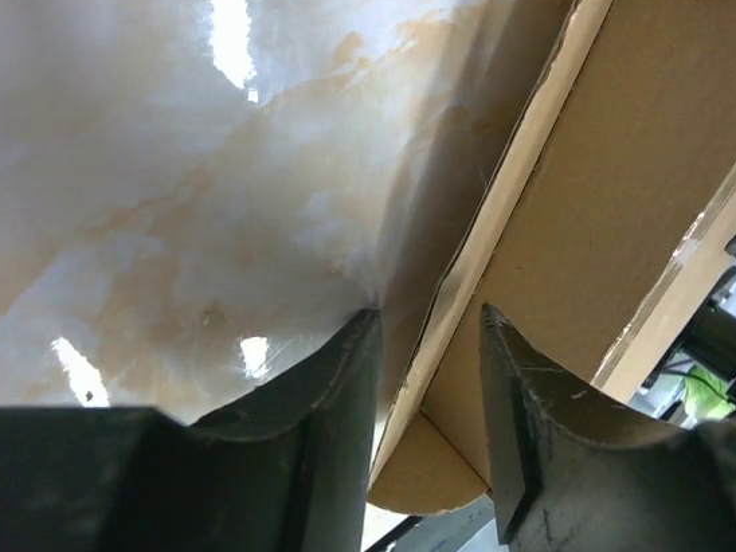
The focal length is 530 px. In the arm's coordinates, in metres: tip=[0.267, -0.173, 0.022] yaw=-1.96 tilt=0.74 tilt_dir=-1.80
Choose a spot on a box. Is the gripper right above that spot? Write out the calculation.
Box: pixel (693, 83)
Spot straight below the gripper: (400, 295)
Gap right in the image ≈ 0.067 m
Gap up in the image ≈ 0.058 m
Image right, in the arm's axes = (cos(yaw), sin(yaw)) = (cos(-1.96), sin(-1.96)) = (-0.379, -0.925)
Image up, in the arm's axes = (-sin(yaw), cos(yaw)) = (0.925, -0.379)
Move = gap right × image right + gap up × image up = 0.067 × (-0.379, -0.925) + 0.058 × (0.925, -0.379) = (0.028, -0.084) m
Target = tip + move = (0.267, -0.173) + (0.028, -0.084) = (0.295, -0.257) m
Length of the move = √(0.028² + (-0.084)²) = 0.089 m
Lined up (within 0.02 m)? 0.089 ≥ 0.02, so no
